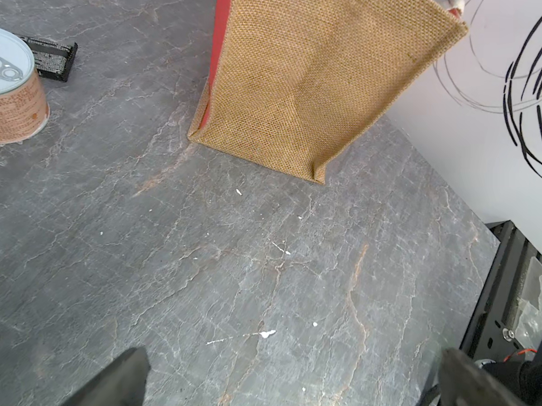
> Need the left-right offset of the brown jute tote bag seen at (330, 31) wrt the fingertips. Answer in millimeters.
Right by 35 millimeters.
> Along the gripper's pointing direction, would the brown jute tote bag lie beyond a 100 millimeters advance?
Yes.
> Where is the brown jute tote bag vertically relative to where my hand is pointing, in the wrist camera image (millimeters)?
Up by 81 millimeters.
